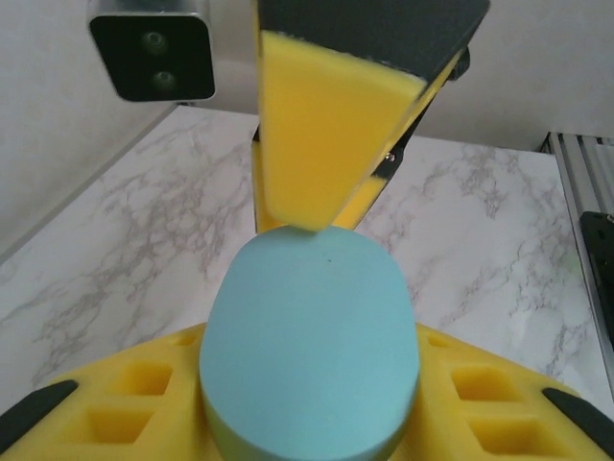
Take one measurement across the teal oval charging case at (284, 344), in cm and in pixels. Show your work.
True size ≈ 3.8 cm
Opposite edges: (202, 344), (416, 344)
Size in the image = 416 - 202 = 214 px
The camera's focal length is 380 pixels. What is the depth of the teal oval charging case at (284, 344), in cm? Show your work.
Depth = focal length · true size / size in the image = 380 · 3.8 / 214 = 6.7 cm
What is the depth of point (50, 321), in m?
0.42
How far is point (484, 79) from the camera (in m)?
0.62
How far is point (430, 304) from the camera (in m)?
0.42
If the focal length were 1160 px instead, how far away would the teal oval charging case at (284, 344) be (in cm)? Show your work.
Depth = focal length · true size / size in the image = 1160 · 3.8 / 214 = 20.6 cm
